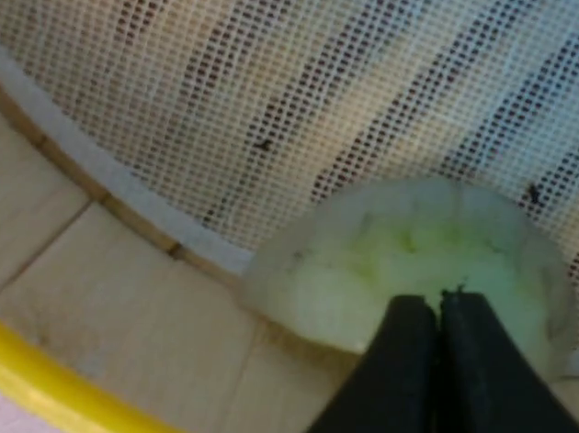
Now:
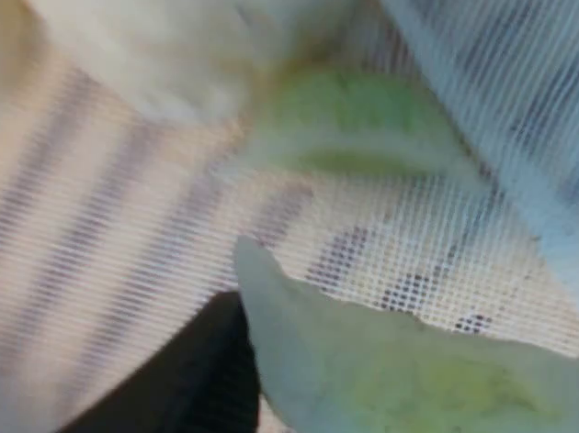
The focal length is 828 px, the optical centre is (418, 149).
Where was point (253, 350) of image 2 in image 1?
on the gripper
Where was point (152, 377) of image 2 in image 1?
on the gripper
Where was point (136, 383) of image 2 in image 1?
on the gripper
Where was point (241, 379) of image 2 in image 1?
on the gripper
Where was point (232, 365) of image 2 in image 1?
on the gripper
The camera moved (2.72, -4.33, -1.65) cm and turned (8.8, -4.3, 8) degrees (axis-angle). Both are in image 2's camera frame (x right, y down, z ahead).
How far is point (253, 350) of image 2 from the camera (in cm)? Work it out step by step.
In image 1: it moves with the camera, so can't triangulate
Estimated depth ~ 10.8 cm
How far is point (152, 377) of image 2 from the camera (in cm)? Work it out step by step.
In image 1: it moves with the camera, so can't triangulate
Estimated depth ~ 9.1 cm
